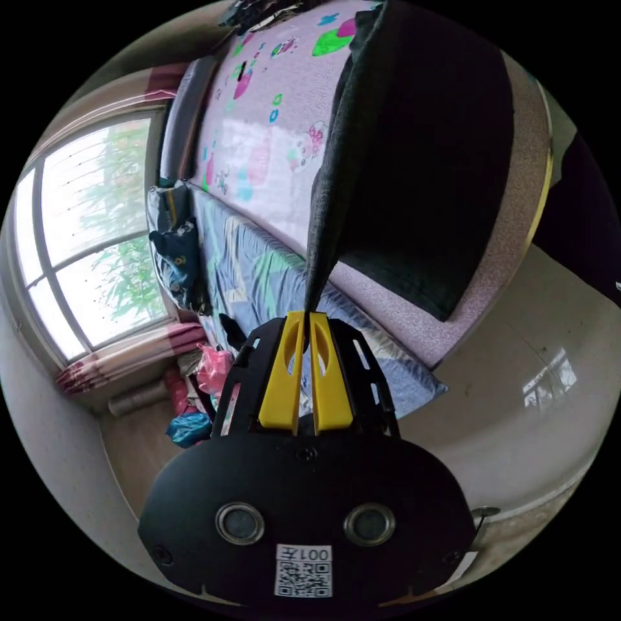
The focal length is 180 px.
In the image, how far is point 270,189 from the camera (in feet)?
1.27

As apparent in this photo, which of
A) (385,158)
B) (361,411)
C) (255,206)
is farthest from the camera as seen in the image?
(255,206)

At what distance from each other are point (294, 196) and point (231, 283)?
0.40 meters

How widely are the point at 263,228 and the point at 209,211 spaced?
1.170 feet

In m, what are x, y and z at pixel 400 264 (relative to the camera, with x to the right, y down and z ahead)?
(0.128, -0.075, 0.243)

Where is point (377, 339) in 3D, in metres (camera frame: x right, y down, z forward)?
(0.101, 0.038, 0.273)

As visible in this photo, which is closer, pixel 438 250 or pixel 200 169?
pixel 438 250

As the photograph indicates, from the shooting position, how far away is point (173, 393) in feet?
5.49

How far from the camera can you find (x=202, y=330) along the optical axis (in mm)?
1800

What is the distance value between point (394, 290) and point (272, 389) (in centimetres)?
24.9

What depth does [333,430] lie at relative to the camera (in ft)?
0.20

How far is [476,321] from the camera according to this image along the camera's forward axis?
0.19m

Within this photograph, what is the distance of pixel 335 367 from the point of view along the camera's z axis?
3.27 inches

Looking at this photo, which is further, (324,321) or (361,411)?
(324,321)

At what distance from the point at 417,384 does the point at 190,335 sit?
2134 mm

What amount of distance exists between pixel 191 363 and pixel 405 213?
2367mm

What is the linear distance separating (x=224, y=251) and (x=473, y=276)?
684mm

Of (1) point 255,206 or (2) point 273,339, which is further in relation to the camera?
(1) point 255,206

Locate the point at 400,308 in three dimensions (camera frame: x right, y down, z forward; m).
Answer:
(0.138, -0.012, 0.270)

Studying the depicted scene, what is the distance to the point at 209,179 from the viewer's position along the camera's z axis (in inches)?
24.28

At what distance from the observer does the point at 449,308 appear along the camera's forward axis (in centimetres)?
20.5

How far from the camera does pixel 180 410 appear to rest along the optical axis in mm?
1564

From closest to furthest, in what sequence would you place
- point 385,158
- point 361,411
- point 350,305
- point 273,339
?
point 361,411 < point 273,339 < point 385,158 < point 350,305
